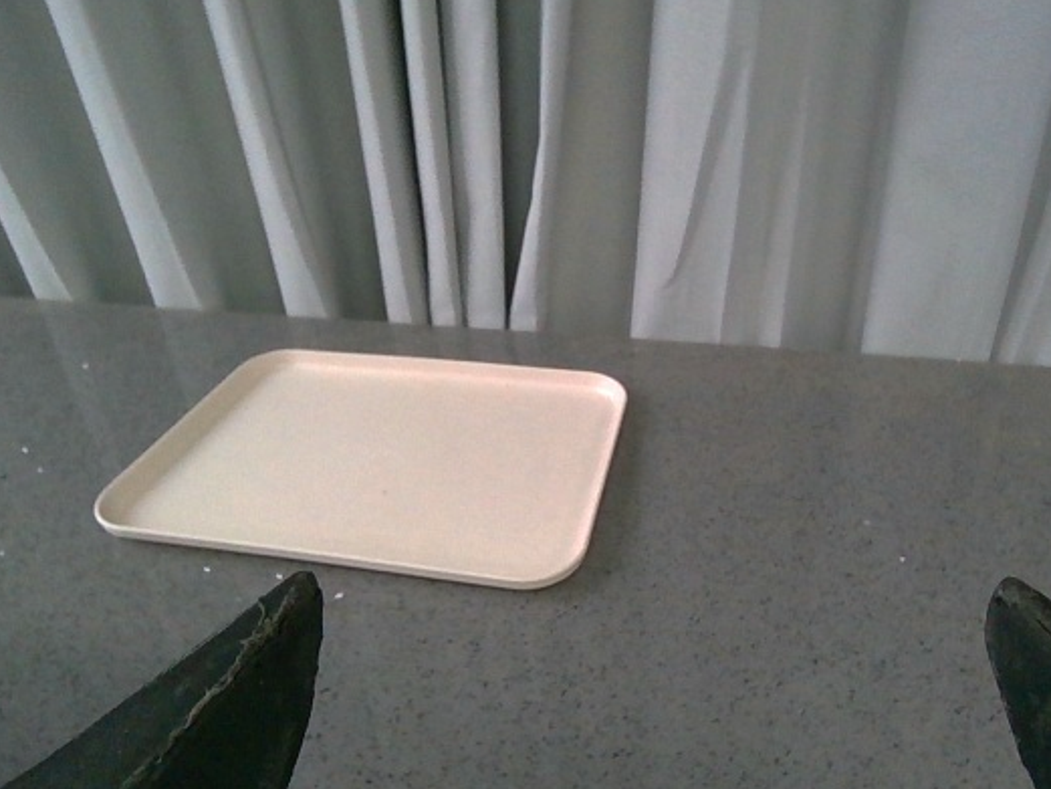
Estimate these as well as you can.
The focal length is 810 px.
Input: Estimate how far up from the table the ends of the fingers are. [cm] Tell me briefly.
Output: I'd estimate 24 cm.
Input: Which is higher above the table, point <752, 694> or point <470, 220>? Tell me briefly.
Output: Point <470, 220> is higher.
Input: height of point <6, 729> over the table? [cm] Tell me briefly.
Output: It's 0 cm up.
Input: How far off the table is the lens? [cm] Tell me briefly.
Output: The camera is at 31 cm.
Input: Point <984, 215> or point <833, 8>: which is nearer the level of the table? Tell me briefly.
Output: Point <984, 215> is lower.
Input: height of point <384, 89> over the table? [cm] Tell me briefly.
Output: It's 21 cm up.
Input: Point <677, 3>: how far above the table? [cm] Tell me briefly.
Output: It's 27 cm up.
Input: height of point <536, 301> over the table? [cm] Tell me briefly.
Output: It's 3 cm up.
